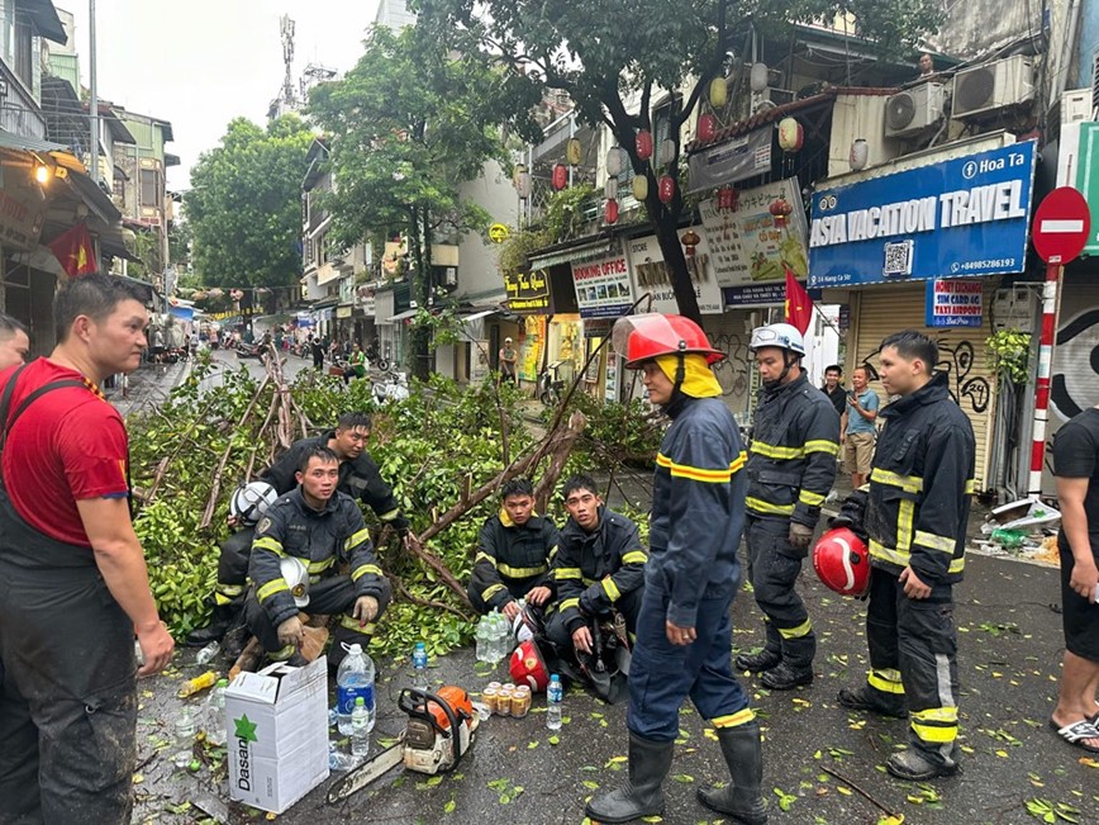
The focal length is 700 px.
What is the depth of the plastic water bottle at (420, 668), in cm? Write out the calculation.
Edge pixels: (419, 641), (420, 689)
True size ≈ 29.6 cm
Size in the image = √((420 − 419)² + (689 − 641)²) = 48 px
Distance from the camera = focal length × true size / size in the image = 700 × 29.6 / 48 = 431.7 cm
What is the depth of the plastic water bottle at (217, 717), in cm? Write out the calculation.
Edge pixels: (218, 680), (218, 746)
True size ≈ 34.5 cm
Size in the image = 746 − 680 = 66 px
Distance from the camera = focal length × true size / size in the image = 700 × 34.5 / 66 = 365.9 cm
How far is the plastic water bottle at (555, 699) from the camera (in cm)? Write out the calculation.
Edge pixels: (555, 673), (553, 731)
True size ≈ 32.0 cm
Size in the image = √((555 − 553)² + (731 − 673)²) = 58 px
Distance from the camera = focal length × true size / size in the image = 700 × 32.0 / 58 = 386.2 cm
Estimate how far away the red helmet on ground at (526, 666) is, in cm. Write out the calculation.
Edge pixels: (520, 643), (542, 692)
True size ≈ 31.9 cm
Size in the image = √((542 − 520)² + (692 − 643)²) = 54 px
Distance from the camera = focal length × true size / size in the image = 700 × 31.9 / 54 = 413.5 cm
